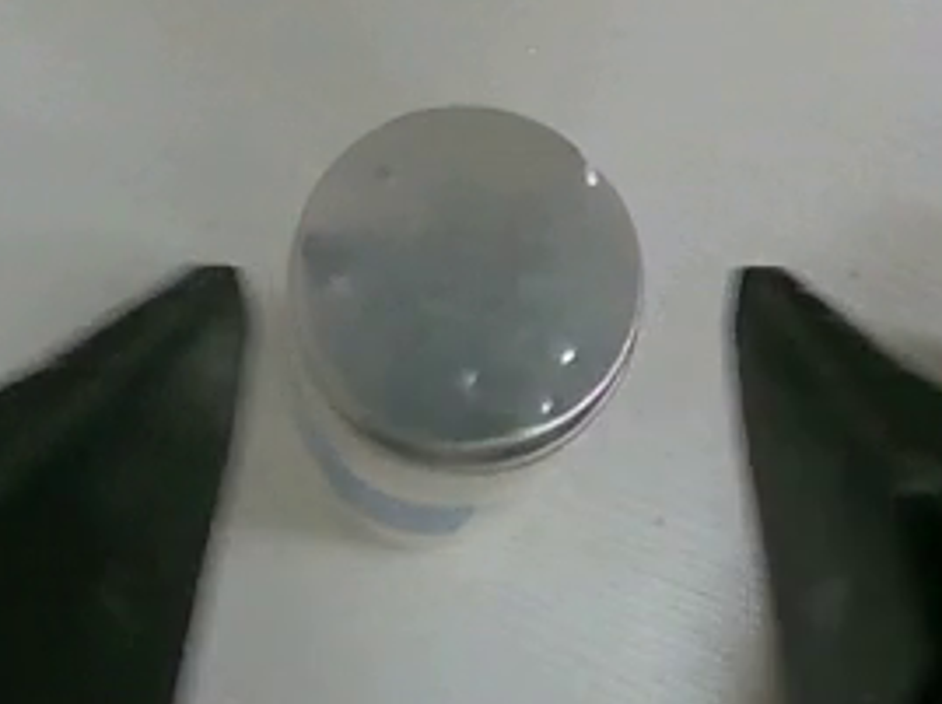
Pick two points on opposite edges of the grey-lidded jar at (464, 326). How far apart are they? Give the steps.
Actual size ≈ 5.8 cm
Endpoints: (334, 165), (563, 448)
Apparent size = √((563 - 334)² + (448 - 165)²) = 364 px
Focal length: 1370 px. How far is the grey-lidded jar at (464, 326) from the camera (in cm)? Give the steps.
Depth = focal length × actual size / apparent size = 1370 × 5.8 / 364 = 21.8 cm
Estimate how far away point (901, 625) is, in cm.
7.8
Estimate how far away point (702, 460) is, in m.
0.363
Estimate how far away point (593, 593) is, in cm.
34.7
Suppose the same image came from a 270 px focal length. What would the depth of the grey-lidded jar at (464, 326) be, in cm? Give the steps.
Depth = focal length × actual size / apparent size = 270 × 5.8 / 364 = 4.3 cm
